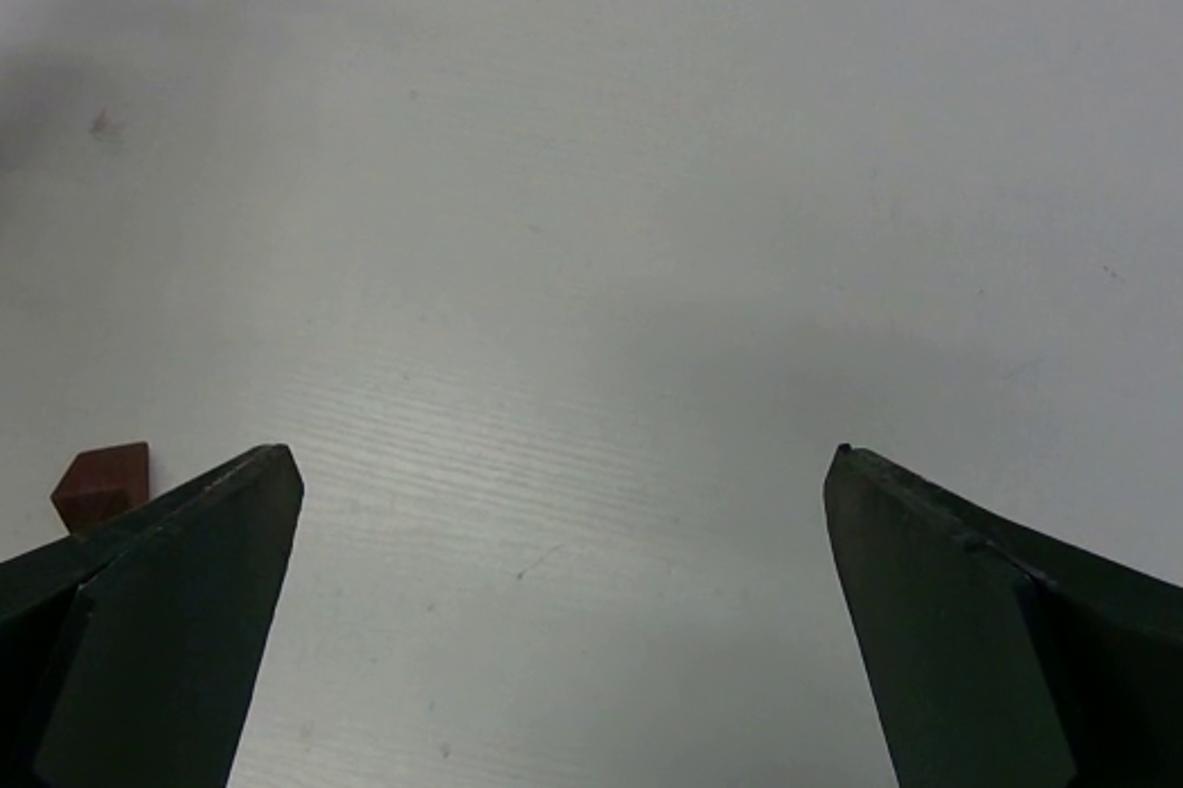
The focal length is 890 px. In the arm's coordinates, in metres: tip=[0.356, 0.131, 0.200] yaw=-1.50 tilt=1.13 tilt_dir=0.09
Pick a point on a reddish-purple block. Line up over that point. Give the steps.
Reddish-purple block: at (104, 482)
Going straight down, the gripper lands at: (586, 537)
Error right in the picture ≈ -0.183 m
Error up in the picture ≈ 0.020 m
Picture right, in the arm's axes = (cos(yaw), sin(yaw)) = (cos(-1.50), sin(-1.50)) = (0.071, -0.997)
Picture up, in the arm's axes = (-sin(yaw), cos(yaw)) = (0.997, 0.071)
Move = error right × picture right + error up × picture up = -0.183 × (0.071, -0.997) + 0.020 × (0.997, 0.071) = (0.007, 0.184) m
Target = tip + move = (0.356, 0.131) + (0.007, 0.184) = (0.363, 0.315) m
Length of the move = √(0.007² + 0.184²) = 0.184 m
Lined up already (within 0.02 m)? 0.184 ≥ 0.02, so no
